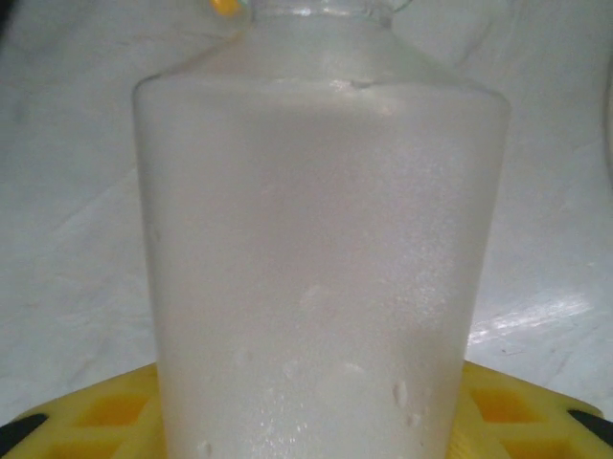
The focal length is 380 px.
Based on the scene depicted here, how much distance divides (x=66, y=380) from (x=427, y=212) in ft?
0.661

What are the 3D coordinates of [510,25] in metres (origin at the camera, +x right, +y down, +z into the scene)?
(0.090, -0.089, 0.160)

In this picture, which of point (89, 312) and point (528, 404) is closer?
point (528, 404)

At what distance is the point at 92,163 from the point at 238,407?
15.2cm

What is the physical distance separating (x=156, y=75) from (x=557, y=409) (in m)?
0.170

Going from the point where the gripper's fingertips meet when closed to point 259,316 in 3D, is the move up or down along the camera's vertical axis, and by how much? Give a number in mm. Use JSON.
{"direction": "up", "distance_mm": 24}

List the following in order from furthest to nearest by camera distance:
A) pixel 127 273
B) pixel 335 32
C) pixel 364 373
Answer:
pixel 127 273
pixel 335 32
pixel 364 373

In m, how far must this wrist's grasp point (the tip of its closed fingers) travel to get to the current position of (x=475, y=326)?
0.124

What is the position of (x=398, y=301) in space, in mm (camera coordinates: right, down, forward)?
(14, 10, 53)

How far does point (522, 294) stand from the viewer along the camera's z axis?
0.592 ft

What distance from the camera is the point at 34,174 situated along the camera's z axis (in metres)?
0.167

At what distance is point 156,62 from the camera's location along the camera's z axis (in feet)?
0.525

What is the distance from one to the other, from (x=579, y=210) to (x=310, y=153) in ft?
0.590

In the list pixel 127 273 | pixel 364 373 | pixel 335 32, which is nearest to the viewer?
pixel 364 373

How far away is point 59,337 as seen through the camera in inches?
7.06

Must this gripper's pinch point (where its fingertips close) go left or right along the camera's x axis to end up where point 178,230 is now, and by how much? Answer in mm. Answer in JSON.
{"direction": "left", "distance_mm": 18}

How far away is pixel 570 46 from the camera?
162 mm

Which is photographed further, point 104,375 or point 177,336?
point 104,375

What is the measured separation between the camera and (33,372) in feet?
0.597

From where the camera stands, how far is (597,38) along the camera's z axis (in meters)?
0.161

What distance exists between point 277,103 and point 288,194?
12 mm

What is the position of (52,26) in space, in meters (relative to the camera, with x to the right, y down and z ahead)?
(-0.105, -0.086, 0.157)

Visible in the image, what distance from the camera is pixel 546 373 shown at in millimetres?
188

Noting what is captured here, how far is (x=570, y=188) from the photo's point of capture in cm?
17.2

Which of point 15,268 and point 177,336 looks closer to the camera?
point 177,336

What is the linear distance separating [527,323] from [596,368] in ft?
0.148

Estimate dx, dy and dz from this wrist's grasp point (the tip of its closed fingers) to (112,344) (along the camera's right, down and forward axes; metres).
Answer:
(-0.092, 0.020, 0.088)
